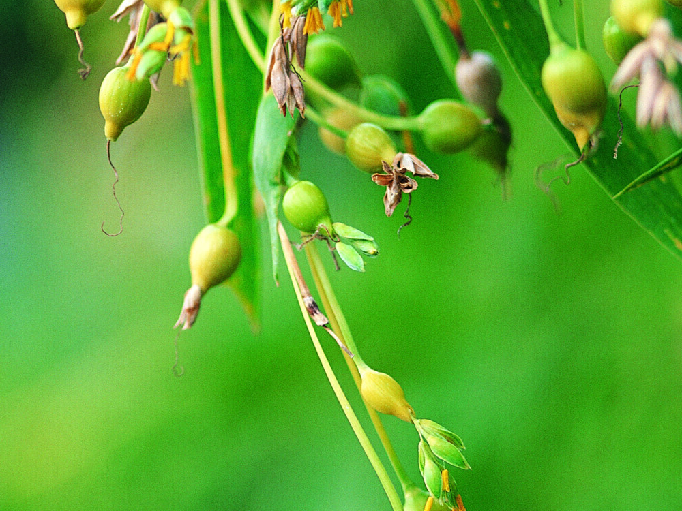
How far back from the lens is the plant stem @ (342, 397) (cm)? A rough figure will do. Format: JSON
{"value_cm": 16}
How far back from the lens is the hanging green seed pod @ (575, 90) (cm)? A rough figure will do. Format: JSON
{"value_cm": 14}
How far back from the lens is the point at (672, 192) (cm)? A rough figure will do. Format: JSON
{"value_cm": 18}
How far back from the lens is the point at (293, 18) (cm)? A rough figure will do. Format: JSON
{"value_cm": 15}
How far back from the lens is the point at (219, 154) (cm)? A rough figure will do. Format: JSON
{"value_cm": 21}
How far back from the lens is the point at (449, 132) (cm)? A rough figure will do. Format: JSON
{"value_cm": 18}
